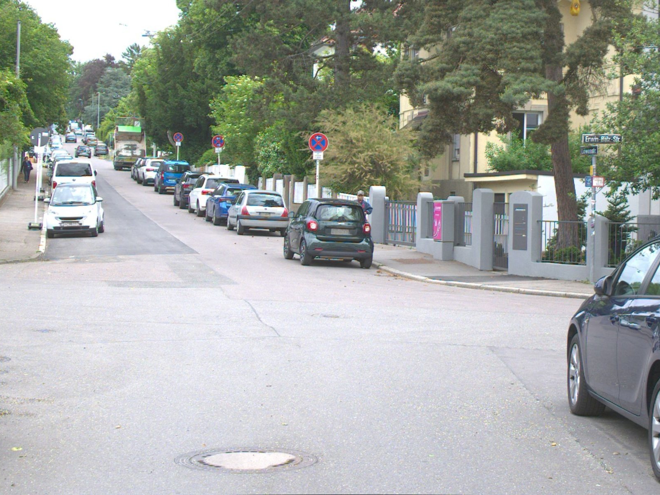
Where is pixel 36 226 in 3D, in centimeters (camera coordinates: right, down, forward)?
(-953, -69, 4590)

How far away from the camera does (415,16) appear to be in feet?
192

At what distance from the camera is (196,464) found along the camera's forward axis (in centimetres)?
856

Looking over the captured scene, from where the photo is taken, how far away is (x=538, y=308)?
2204cm

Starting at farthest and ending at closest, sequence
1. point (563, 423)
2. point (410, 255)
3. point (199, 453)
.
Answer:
point (410, 255), point (563, 423), point (199, 453)

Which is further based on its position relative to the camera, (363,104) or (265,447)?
(363,104)

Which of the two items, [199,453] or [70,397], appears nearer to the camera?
[199,453]

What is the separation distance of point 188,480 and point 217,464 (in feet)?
2.06

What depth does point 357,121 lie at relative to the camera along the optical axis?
156 ft

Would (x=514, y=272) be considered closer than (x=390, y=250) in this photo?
Yes

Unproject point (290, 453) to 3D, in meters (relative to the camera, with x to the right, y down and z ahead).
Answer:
(-0.25, 1.30, 8.95)

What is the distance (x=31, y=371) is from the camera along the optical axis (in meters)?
12.5

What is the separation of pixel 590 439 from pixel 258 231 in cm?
3424

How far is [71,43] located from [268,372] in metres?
67.4

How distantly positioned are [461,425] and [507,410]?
0.87 meters

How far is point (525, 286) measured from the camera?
27248mm

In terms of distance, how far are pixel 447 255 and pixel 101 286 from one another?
41.8 ft

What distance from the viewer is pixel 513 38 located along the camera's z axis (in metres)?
29.8

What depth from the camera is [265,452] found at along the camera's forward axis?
8977mm

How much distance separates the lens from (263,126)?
57.0m

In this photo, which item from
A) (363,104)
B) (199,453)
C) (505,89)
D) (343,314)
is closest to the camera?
(199,453)

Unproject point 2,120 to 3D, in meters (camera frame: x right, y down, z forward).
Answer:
(-7.46, -2.87, 32.27)

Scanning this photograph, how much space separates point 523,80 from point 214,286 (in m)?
9.13
